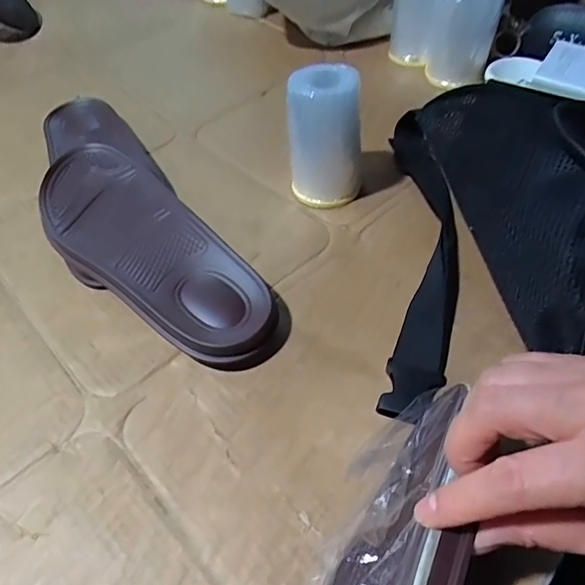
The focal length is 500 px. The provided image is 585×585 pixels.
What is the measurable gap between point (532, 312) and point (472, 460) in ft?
0.539

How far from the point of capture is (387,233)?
0.432m

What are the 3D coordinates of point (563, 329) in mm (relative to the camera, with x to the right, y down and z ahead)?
(177, 24, 324)

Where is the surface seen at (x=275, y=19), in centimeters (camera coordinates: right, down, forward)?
(-2.5, -38.6, 70.1)

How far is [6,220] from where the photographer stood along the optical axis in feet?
1.566

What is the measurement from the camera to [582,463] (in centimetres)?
17.4

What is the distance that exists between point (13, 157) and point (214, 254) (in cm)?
31.5

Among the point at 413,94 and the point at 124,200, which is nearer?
the point at 124,200

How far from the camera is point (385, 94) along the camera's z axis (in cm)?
58.2

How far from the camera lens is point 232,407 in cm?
33.6

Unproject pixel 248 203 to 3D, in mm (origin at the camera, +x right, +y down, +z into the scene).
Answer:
(-40, -82, 455)

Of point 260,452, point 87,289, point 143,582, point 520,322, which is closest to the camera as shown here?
point 143,582

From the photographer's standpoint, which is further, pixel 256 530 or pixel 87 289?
pixel 87 289

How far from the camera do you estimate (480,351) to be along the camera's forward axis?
0.367 m

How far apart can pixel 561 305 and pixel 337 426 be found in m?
0.164

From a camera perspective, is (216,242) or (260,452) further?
(216,242)

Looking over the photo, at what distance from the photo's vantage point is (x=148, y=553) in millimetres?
279

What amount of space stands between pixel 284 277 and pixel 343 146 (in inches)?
4.83

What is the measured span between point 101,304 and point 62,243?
0.060m

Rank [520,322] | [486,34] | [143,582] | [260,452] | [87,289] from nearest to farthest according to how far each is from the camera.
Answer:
[143,582], [260,452], [520,322], [87,289], [486,34]

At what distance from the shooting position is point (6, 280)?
0.424 meters

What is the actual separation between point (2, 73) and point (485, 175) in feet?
2.081

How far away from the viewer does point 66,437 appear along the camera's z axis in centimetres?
32.5
